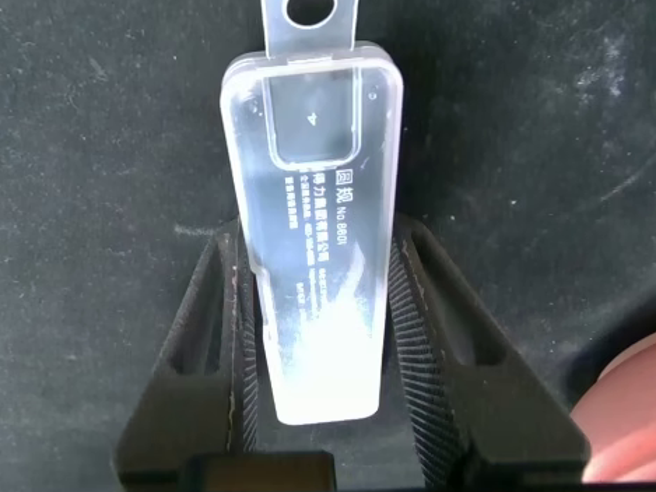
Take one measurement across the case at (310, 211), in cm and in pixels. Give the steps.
Actual span ≈ 3.5 cm
Endpoints: (238, 211), (393, 211)
Span in pixels = 393 - 238 = 155 px
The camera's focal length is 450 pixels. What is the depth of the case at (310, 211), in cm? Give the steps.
Distance = focal length × actual span / span in pixels = 450 × 3.5 / 155 = 10.2 cm
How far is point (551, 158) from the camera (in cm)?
10.6
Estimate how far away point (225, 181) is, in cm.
10.8
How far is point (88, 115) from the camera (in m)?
0.097
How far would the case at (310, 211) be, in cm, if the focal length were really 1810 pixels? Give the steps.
Distance = focal length × actual span / span in pixels = 1810 × 3.5 / 155 = 40.9 cm
